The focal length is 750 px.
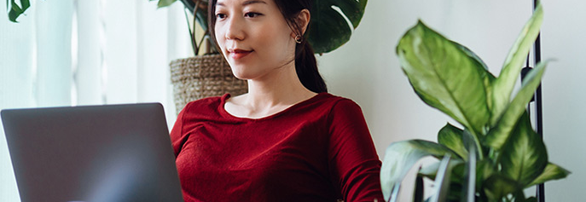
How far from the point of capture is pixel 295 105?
5.31ft

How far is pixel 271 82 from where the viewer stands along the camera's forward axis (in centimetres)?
167

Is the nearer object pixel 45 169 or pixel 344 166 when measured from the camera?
pixel 45 169

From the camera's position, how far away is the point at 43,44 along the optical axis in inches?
83.2

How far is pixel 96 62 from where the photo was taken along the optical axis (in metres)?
2.25

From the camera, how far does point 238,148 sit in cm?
159

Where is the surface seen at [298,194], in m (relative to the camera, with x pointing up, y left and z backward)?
(-0.19, -0.01, -1.51)

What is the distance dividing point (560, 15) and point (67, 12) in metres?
1.34

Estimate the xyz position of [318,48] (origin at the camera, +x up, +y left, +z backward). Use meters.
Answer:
(0.14, -0.07, -2.03)

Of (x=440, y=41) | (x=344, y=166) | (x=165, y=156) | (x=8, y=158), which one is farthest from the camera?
(x=8, y=158)

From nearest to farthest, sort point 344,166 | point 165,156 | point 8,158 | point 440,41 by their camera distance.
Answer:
point 440,41
point 165,156
point 344,166
point 8,158

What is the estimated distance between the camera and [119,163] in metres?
1.19

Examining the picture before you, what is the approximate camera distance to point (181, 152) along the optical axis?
1687 mm

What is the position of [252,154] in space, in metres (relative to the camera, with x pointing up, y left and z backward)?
(-0.11, 0.08, -1.56)

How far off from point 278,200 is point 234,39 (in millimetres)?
362

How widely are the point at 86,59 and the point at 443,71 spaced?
1.51 m

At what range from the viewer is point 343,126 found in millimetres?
1515

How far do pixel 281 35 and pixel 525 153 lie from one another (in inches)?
30.5

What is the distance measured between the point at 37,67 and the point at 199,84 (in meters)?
0.43

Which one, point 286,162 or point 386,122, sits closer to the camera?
point 286,162

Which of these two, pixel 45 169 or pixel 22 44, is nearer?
pixel 45 169

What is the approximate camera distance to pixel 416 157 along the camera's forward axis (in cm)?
100

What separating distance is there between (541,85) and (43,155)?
1.04m
